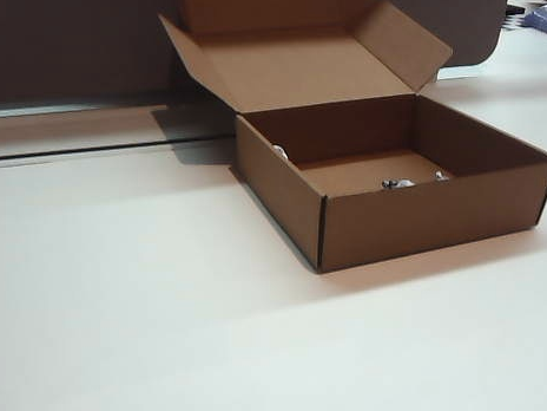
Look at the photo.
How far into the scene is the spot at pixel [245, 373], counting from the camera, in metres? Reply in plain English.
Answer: The range from the camera to the spot at pixel [245, 373] is 0.303 metres.
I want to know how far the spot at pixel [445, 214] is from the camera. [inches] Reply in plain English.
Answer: Seen from the camera, the spot at pixel [445, 214] lies at a depth of 16.0 inches.
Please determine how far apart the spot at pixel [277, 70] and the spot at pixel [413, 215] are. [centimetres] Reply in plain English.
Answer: A straight line from the spot at pixel [277, 70] to the spot at pixel [413, 215] would be 27.9 centimetres long.
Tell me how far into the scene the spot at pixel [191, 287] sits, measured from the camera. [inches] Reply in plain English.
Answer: The z-distance from the camera to the spot at pixel [191, 287] is 14.7 inches.
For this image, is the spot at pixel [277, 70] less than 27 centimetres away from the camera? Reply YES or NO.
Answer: NO.
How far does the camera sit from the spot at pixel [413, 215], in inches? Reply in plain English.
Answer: The estimated depth of the spot at pixel [413, 215] from the camera is 15.6 inches.
